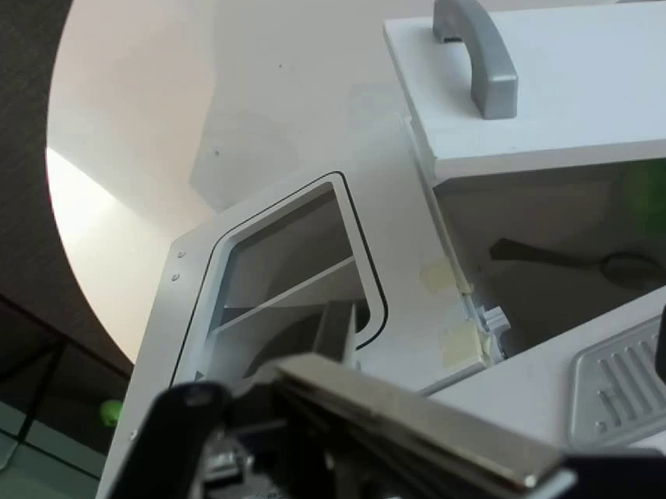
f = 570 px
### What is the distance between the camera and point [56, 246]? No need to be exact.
Close to 1.65 metres.

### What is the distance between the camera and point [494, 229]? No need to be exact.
Close to 0.43 metres.

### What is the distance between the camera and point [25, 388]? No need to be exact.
Close to 1.95 metres.

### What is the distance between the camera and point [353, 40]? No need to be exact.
Close to 0.52 metres.

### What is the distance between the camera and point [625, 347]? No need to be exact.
Close to 0.23 metres.

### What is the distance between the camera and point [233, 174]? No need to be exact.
Close to 0.60 metres.

